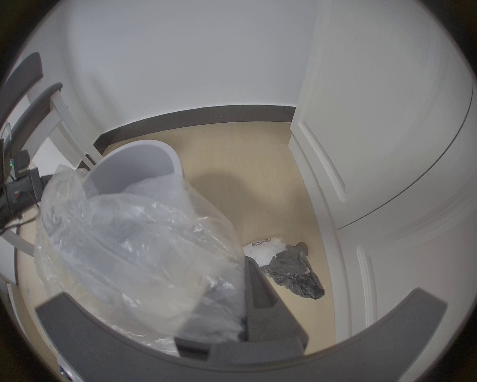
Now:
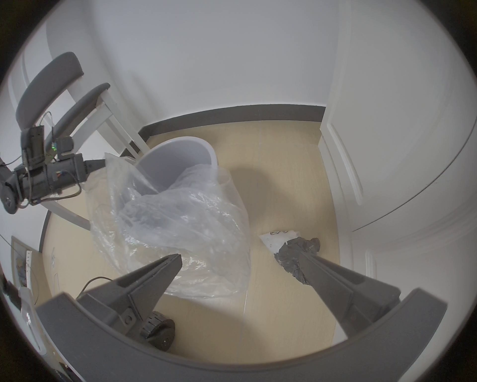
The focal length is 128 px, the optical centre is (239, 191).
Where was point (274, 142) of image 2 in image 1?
[244, 144]
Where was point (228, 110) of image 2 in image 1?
[192, 112]
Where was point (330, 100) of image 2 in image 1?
[301, 99]
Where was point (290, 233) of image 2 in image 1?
[274, 241]
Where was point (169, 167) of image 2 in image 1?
[125, 179]
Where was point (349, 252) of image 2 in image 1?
[336, 250]
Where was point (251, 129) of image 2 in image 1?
[218, 132]
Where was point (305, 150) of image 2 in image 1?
[276, 150]
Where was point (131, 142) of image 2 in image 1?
[87, 153]
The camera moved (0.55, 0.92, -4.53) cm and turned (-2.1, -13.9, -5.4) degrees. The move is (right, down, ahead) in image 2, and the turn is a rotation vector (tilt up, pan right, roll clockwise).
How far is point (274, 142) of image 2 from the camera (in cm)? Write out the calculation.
Same point in image 1: (244, 144)
Lens distortion: small
Corrected for the turn = (244, 144) rotated by (2.1, 13.9, 5.4) degrees = (281, 139)
Shift in x = 281 - 274 = 7 px, too small to triangulate
Depth ~ 54.1 cm
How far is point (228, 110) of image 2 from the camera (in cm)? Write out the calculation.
Same point in image 1: (192, 112)
Lens distortion: too large to triangulate
Depth ~ 61.7 cm
